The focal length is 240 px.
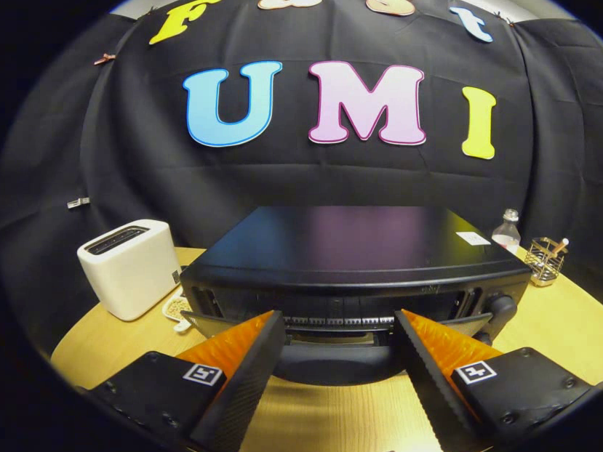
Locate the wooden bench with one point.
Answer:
(331, 416)

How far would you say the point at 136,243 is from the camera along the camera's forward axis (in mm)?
353

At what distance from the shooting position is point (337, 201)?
0.707 m

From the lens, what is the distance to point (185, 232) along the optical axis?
2.545 ft

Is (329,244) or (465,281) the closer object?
(465,281)

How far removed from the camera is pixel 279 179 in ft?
2.268

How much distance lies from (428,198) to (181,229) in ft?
2.770

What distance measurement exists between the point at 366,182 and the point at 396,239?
0.481 meters

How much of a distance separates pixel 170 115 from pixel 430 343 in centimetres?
88.1

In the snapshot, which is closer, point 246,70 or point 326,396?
point 326,396

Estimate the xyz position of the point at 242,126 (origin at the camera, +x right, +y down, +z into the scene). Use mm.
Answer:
(-185, -332, 637)

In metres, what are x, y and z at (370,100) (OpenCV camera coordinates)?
(0.187, -0.421, 0.583)

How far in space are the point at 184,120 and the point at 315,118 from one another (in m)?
0.424

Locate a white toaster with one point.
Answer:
[130,267]

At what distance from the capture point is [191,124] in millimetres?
636

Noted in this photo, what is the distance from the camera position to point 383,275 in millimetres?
175

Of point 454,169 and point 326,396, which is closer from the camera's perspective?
point 326,396

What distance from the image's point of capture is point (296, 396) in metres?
0.221

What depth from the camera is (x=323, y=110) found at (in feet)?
1.991
